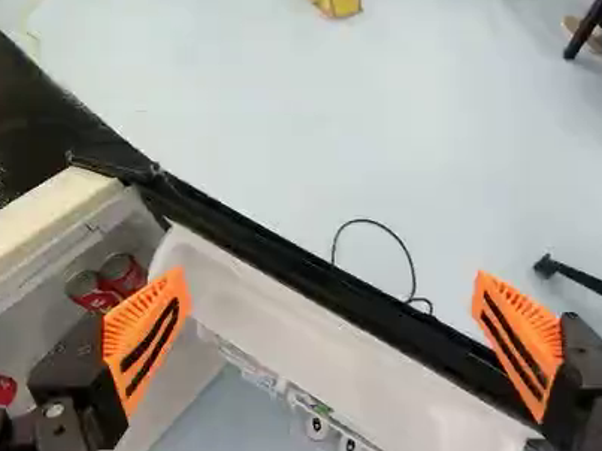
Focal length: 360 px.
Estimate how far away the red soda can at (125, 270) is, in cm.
59.7
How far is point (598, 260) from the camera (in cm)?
124.7
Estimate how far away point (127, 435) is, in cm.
82.2
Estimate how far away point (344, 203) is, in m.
1.326
